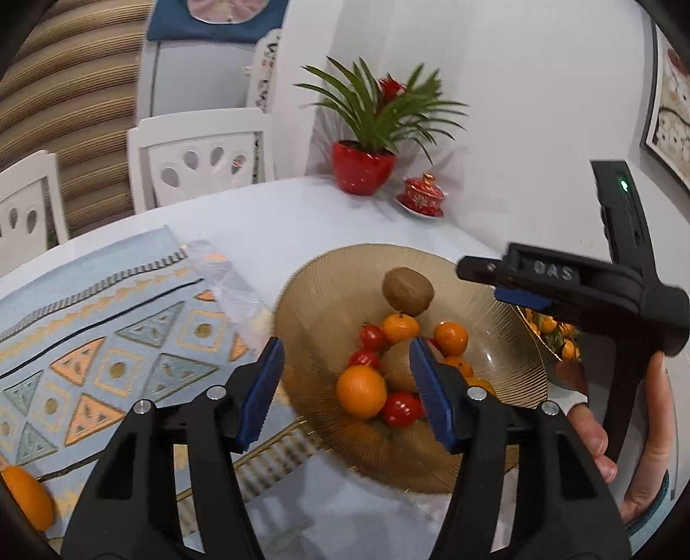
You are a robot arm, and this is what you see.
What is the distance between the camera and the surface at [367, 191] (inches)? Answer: 24.1
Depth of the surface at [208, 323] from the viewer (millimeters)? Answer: 237
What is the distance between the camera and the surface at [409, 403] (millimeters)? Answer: 203
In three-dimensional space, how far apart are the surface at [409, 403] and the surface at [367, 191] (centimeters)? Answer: 51.4
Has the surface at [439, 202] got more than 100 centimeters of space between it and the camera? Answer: No
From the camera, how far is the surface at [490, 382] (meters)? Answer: 0.247
